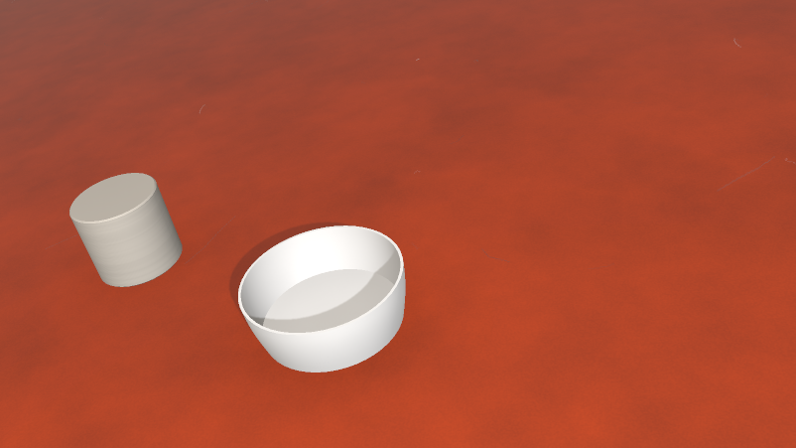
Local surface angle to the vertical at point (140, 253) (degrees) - 0 degrees
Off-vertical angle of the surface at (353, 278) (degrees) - 90 degrees
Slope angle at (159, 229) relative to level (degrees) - 90 degrees
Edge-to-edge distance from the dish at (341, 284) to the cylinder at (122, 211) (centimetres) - 6 cm
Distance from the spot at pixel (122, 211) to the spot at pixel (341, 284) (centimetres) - 10 cm
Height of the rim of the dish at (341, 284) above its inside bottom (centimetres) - 2 cm
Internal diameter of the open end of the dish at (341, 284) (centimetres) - 6 cm
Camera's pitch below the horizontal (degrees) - 34 degrees
